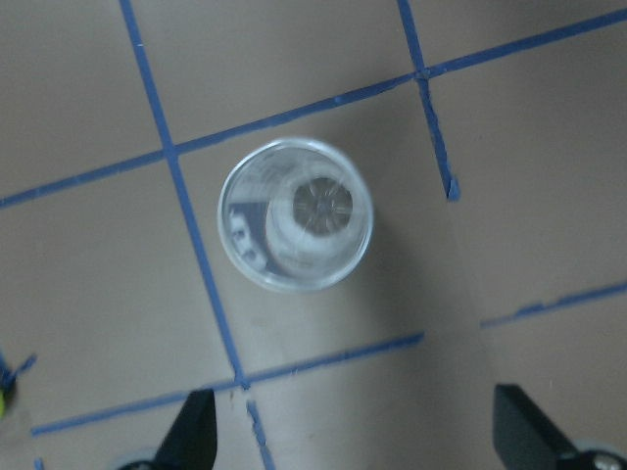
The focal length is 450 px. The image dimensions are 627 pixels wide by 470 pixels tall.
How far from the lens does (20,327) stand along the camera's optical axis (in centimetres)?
46.2

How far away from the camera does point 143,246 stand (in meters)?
0.445

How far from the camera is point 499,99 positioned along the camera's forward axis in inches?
16.16

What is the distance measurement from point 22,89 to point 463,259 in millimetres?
456

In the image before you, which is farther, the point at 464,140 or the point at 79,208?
the point at 79,208

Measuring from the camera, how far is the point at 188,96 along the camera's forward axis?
42.9 cm

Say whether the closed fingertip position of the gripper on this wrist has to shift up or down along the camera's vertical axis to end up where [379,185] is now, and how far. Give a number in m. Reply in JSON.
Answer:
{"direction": "up", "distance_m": 0.104}

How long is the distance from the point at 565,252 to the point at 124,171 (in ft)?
1.393

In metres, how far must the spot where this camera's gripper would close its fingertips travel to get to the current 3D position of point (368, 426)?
0.319

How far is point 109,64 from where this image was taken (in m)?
0.431

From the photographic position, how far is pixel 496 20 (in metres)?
0.404

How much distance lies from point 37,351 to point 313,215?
31.7 centimetres

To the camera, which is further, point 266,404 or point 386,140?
point 266,404

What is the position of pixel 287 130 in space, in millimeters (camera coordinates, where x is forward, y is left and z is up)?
(426, 28, 97)

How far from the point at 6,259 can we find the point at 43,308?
2.44 inches

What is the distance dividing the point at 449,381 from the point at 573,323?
12.8cm

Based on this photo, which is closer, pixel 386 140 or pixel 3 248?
pixel 386 140

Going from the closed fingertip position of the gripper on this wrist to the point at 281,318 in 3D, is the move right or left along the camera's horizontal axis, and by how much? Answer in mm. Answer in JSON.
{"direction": "left", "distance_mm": 47}

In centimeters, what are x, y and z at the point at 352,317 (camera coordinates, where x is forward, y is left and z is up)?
(43.8, -3.3, -8.1)

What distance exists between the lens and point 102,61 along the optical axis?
0.431 metres

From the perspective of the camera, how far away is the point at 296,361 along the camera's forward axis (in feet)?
1.465

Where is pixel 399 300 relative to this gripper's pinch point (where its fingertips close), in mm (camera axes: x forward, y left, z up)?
(273, -66, -5)

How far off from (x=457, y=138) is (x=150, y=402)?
0.398 m

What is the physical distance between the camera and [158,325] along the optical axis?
45.2 centimetres

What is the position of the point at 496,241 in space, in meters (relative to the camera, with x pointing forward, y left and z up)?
(0.423, -0.166, -0.007)
